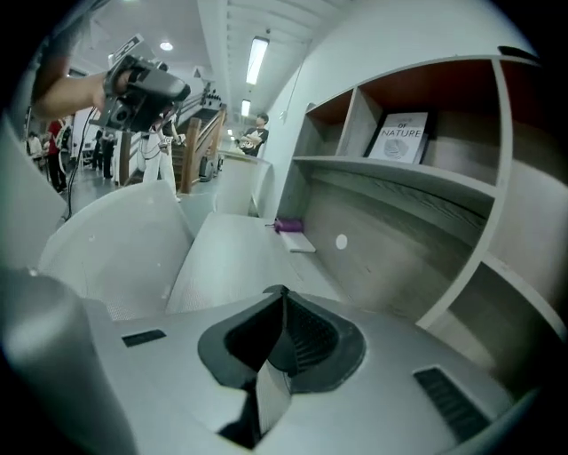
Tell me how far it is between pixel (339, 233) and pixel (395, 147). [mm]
300mm.
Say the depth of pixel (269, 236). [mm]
562mm.
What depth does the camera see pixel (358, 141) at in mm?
286mm.
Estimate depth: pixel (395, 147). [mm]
230mm.
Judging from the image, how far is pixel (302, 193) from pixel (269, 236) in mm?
266mm.
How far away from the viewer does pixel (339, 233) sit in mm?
437mm.
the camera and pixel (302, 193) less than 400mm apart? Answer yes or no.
No.
